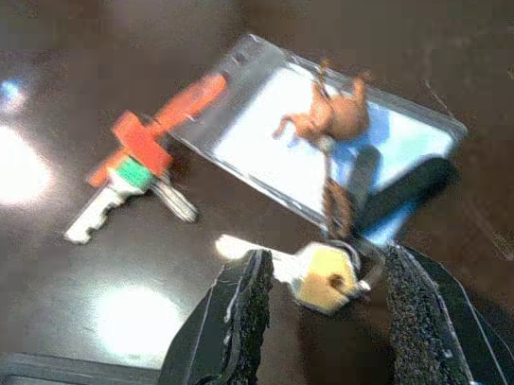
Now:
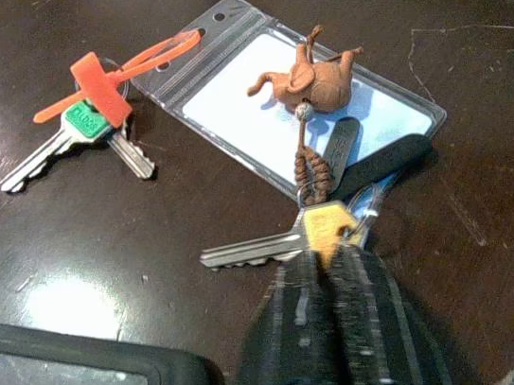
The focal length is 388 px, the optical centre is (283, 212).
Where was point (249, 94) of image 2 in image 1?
[274, 135]
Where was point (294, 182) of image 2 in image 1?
[322, 213]
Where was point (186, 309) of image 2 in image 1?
hidden
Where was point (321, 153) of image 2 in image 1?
[344, 185]
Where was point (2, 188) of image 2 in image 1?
[70, 239]
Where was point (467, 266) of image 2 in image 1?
[496, 281]
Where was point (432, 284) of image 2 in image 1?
hidden
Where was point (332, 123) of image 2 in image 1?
[354, 150]
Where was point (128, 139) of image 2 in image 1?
[169, 185]
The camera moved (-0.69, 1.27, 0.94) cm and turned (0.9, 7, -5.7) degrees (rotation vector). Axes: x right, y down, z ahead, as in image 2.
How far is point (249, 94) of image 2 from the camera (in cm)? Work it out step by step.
In image 1: (274, 135)
Lens distortion: small
Without the rotation = (274, 135) rotated by (-0.9, -7, 5.7) degrees = (234, 138)
Shift in y = 138 - 94 = 44 px
Pixels from centre = 138 - 212 = -74 px
Depth = (focal length · move down - pixels from centre · move ahead) / shift = (388 · 1.27 - (-74) · 0.94) / 44 = (492.76 - (-69.56)) / 44 = 562.32 / 44 = 12.8 cm
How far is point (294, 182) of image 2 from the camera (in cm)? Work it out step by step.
In image 1: (322, 213)
Lens distortion: small
Without the rotation = (322, 213) rotated by (-0.9, -7, 5.7) degrees = (274, 221)
Shift in y = 221 - 182 = 39 px
Pixels from centre = 221 - 212 = 9 px
Depth = (focal length · move down - pixels from centre · move ahead) / shift = (388 · 1.27 - 9 · 0.94) / 39 = (492.76 - 8.46) / 39 = 484.3 / 39 = 12.4 cm
